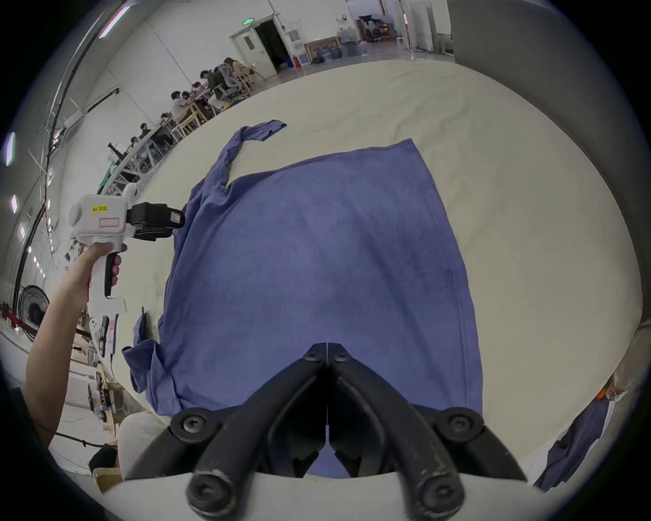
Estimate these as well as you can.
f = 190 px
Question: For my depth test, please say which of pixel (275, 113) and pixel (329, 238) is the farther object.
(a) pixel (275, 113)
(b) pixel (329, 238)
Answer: (a)

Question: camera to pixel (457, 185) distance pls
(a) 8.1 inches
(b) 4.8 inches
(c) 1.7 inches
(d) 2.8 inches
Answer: (a)

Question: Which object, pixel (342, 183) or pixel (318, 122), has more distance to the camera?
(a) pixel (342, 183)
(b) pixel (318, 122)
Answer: (b)

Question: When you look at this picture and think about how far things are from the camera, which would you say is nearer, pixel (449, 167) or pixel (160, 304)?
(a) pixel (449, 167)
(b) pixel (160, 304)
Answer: (a)

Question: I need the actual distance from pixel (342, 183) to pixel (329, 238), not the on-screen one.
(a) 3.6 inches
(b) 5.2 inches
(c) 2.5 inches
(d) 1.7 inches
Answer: (a)

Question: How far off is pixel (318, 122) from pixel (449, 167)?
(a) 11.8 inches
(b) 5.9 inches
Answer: (a)

